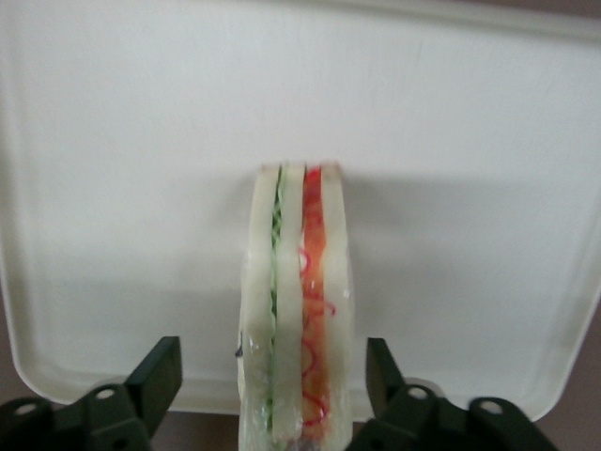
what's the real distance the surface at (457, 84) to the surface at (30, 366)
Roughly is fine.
Around 33 cm

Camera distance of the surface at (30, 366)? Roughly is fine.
Around 25 cm

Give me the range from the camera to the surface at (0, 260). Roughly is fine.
Around 23 cm

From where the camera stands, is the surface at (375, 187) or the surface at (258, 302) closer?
The surface at (258, 302)

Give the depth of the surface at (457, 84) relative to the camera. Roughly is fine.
Around 20 cm

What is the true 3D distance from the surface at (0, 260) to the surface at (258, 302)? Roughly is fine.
Around 19 cm

